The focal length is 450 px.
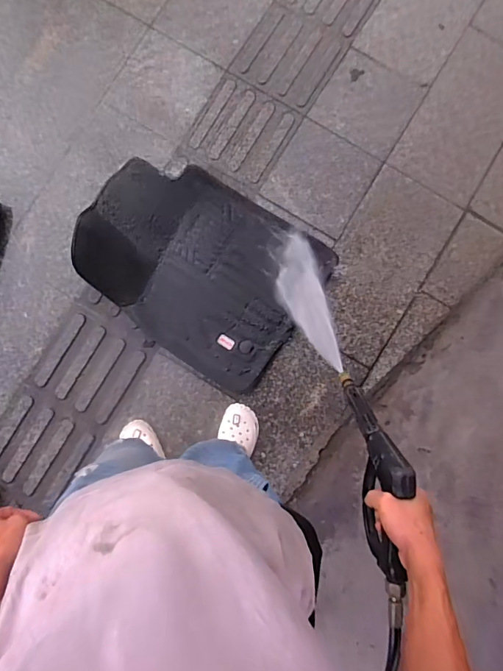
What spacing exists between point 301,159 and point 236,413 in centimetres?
84.5

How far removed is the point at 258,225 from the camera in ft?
4.722

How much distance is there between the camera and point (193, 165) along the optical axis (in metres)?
1.453

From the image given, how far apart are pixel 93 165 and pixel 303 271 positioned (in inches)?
31.36

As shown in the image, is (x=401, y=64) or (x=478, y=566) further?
(x=401, y=64)

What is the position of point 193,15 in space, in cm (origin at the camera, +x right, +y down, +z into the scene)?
(-19.5, -106.5, 150.9)

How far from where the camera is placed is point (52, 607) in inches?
15.31

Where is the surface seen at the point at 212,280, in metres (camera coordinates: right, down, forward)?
(-0.125, -0.174, 1.437)

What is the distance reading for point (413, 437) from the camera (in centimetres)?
136.0

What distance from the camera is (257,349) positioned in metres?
1.429

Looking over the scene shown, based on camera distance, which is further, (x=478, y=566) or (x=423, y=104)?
(x=423, y=104)

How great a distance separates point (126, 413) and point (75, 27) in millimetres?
1292

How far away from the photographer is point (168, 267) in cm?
143.7

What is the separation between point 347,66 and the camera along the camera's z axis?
150.8cm

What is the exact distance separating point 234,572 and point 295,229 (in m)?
1.177

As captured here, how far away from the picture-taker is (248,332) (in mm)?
1432

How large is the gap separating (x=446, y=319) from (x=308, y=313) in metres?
0.550

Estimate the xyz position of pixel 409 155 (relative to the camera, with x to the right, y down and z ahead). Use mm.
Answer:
(514, -583, 1467)

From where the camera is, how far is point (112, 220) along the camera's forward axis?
1415 mm

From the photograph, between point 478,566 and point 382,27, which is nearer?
point 478,566

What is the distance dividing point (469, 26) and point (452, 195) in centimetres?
60.5
